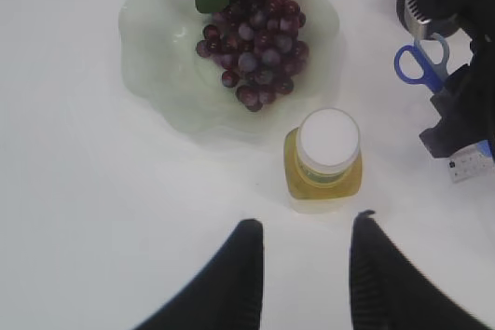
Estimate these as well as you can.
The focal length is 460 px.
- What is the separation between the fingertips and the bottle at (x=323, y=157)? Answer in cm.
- Around 15.9cm
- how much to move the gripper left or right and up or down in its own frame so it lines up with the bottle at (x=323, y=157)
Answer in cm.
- 1.2cm right; 4.2cm down
